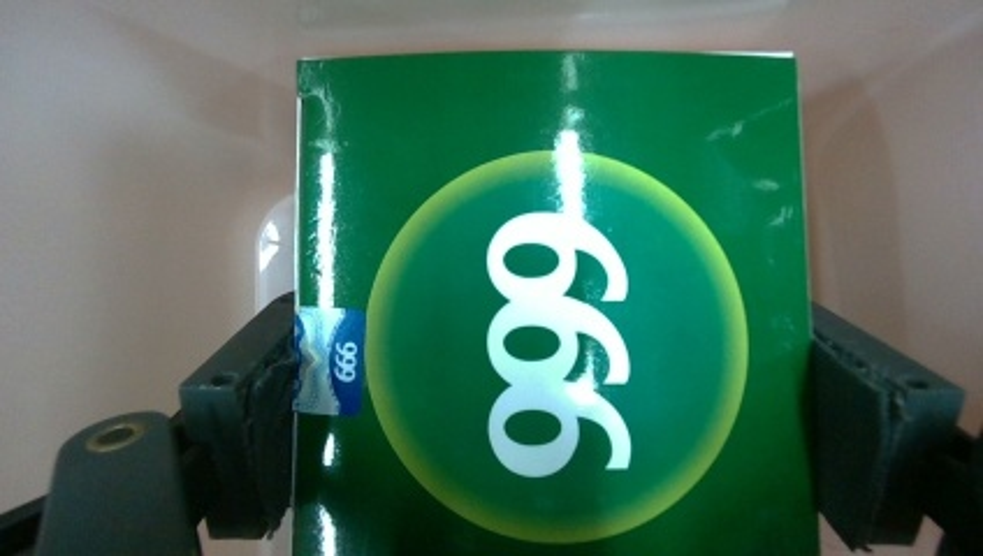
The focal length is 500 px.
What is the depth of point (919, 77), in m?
0.15
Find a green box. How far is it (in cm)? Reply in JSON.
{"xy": [555, 332], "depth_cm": 7.6}
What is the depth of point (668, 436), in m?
0.07
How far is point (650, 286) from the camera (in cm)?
7.6
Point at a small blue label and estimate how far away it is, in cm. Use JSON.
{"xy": [330, 334], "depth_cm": 7.7}
